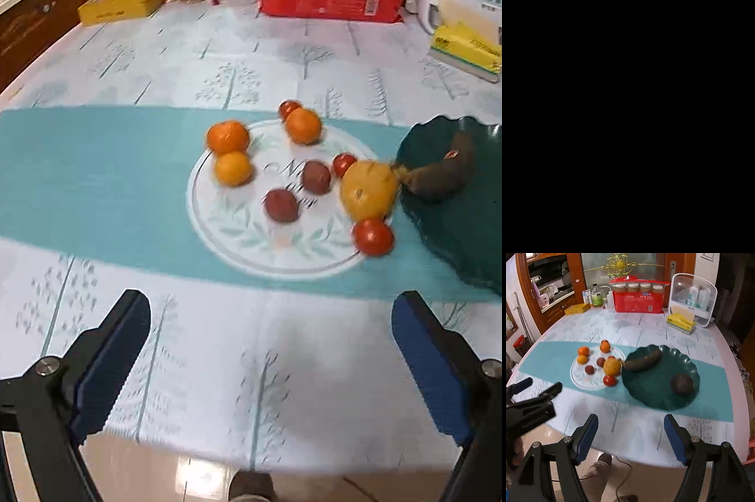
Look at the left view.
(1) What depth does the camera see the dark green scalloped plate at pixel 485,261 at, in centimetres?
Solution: 27.6 cm.
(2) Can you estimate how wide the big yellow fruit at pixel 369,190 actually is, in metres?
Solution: 0.051 m.
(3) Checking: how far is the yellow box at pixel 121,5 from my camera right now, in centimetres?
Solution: 63.4 cm.
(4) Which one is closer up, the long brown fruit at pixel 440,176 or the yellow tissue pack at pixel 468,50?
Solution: The long brown fruit.
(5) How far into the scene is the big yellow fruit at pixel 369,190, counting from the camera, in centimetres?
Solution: 28.5 cm.
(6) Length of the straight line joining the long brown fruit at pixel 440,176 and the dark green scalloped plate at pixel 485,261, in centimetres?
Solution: 9.2 cm.
